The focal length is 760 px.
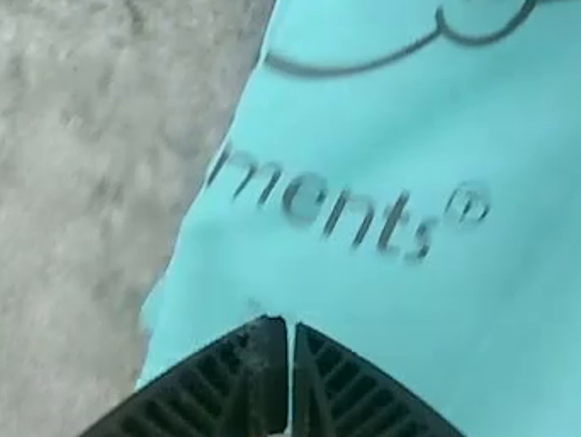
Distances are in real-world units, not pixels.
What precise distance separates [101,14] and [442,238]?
106mm

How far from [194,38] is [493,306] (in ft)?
0.349

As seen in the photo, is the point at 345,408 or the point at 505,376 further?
the point at 505,376

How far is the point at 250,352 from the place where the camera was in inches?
4.90

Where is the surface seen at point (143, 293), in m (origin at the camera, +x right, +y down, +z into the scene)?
(-0.043, 0.022, 0.228)

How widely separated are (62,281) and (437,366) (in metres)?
0.110

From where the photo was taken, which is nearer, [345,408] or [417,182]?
[345,408]

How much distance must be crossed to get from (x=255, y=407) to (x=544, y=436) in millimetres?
117

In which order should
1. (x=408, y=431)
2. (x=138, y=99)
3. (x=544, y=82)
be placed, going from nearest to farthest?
(x=408, y=431), (x=544, y=82), (x=138, y=99)

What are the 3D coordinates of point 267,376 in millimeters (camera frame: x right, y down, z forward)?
(-4, 25, 122)

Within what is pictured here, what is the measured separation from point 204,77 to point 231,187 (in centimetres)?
3.4

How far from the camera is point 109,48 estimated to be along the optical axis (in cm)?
20.5

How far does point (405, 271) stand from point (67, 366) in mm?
108

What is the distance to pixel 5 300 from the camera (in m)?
0.230

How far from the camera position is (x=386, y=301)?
204 mm

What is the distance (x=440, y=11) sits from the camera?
0.601ft

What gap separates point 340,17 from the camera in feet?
0.587

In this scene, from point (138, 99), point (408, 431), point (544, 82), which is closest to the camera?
point (408, 431)

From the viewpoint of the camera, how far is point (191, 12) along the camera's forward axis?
20.1cm

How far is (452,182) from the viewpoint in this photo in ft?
0.641

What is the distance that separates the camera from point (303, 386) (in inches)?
4.82

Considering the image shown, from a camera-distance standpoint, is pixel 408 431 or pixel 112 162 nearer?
pixel 408 431

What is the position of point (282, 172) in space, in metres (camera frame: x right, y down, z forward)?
(-0.002, -0.012, 0.194)
